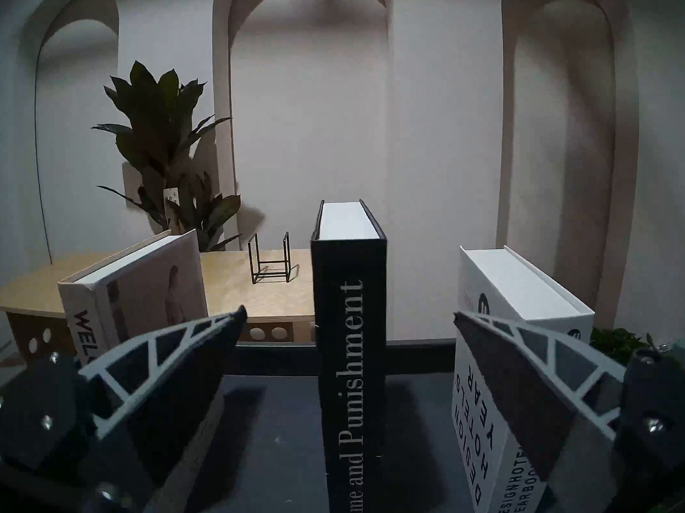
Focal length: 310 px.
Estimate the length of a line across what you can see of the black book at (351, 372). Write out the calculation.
Actual size ≈ 3.8 cm
Opposite edges: (320, 372), (384, 372)
Size in the image = 384 − 320 = 64 px
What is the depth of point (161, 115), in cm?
112.7
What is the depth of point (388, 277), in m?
1.575
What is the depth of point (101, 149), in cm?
151.6
